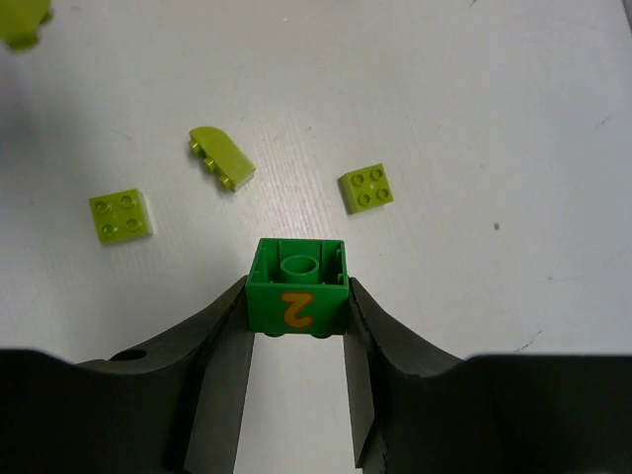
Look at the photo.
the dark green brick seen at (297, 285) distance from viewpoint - 0.118 m
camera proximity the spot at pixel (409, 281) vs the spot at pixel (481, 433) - the spot at pixel (481, 433)
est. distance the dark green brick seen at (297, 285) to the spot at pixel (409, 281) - 0.224 m
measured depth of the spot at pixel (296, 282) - 0.125 m
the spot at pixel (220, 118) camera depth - 0.296 m
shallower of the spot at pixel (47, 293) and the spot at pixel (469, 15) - the spot at pixel (47, 293)
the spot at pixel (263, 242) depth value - 0.139 m
